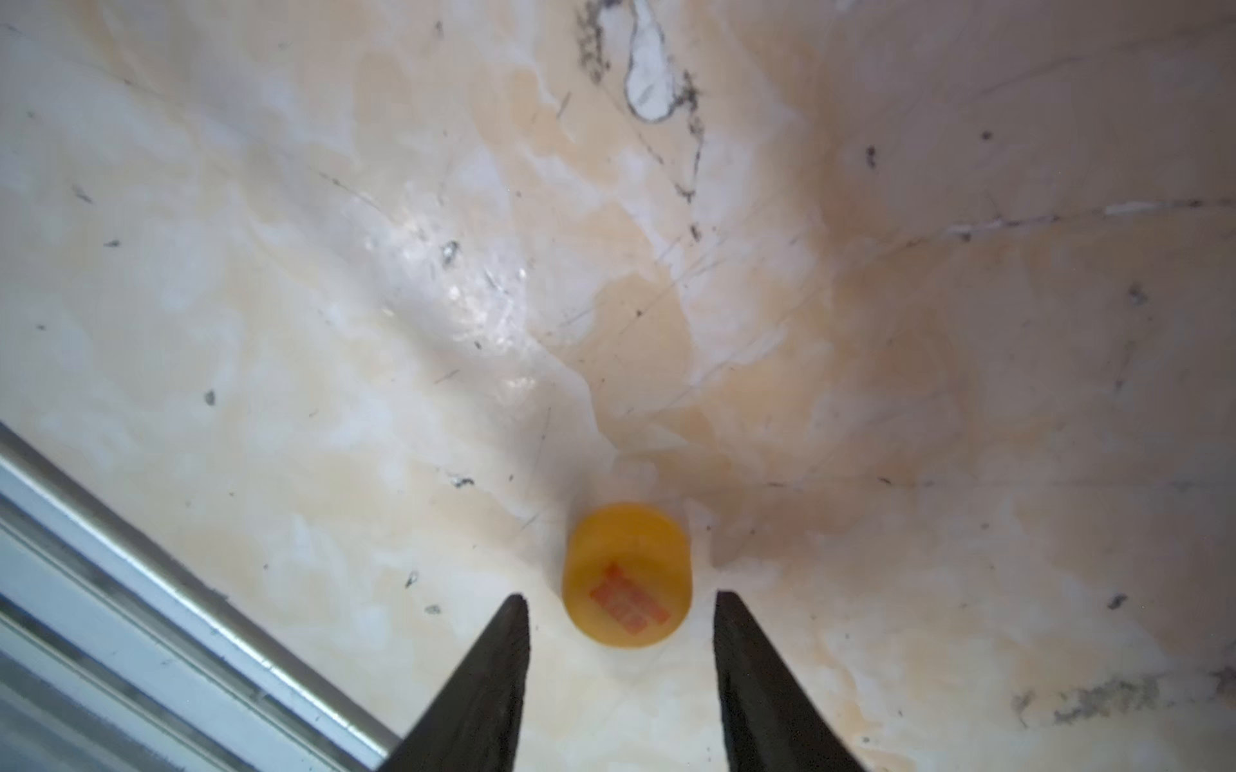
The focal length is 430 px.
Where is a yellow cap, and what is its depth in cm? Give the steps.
Pixel: (654, 601)
Edge pixels: (563, 575), (691, 575)
Apparent span = 691 - 563 = 128 px
True span: about 2.7 cm
Distance from the camera = focal length * true span / apparent span = 430 * 2.7 / 128 = 9.1 cm
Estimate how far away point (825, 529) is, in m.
0.102
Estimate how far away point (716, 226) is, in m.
0.081
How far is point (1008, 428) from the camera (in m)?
0.093
